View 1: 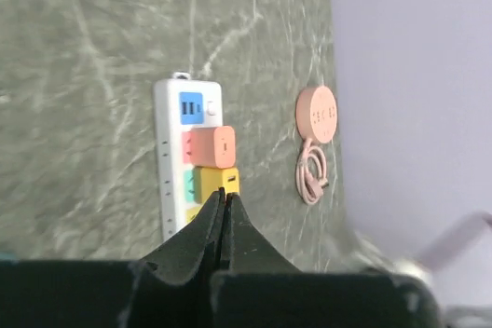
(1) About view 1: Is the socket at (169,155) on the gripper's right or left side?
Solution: Left
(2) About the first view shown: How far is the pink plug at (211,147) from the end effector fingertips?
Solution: 22.4 cm
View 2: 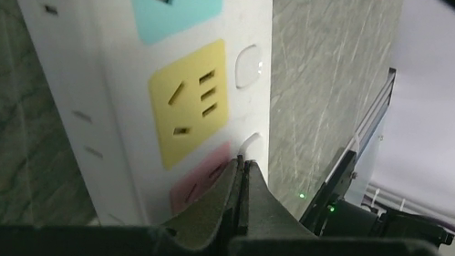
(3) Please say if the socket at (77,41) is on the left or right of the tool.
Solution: Left
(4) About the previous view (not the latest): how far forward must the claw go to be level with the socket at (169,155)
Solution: 16.4 cm
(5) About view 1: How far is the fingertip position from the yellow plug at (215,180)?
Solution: 23.1 cm
